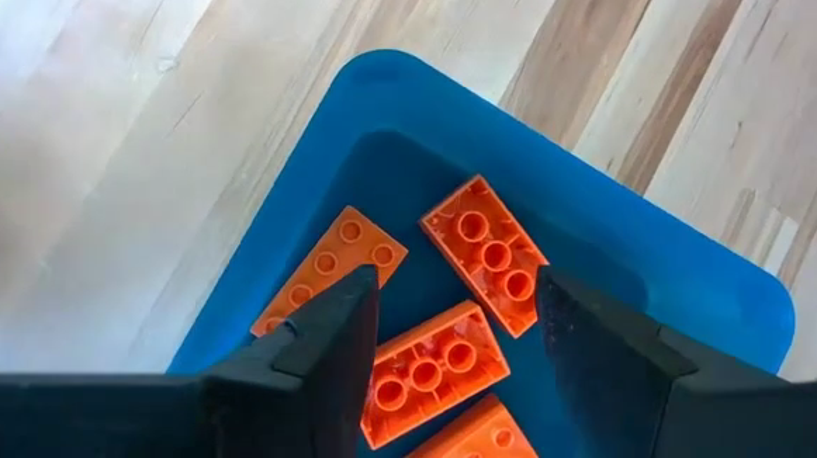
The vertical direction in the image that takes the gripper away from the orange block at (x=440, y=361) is up.
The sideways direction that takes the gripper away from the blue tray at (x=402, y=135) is right.
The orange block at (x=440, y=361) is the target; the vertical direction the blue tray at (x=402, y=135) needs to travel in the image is down.
